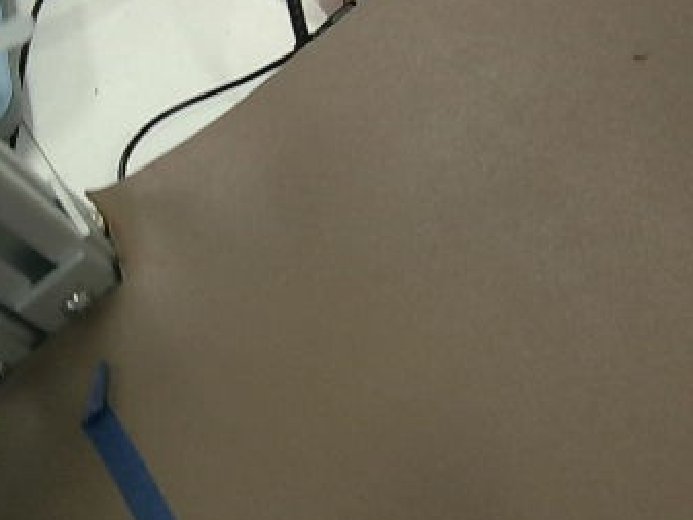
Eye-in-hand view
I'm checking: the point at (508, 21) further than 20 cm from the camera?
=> yes
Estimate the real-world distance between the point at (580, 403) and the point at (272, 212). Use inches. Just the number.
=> 4.1
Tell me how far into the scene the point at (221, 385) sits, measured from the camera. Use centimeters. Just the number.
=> 26.9
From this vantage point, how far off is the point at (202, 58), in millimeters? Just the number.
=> 457
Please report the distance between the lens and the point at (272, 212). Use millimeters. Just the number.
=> 287
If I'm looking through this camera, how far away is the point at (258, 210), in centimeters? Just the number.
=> 28.9
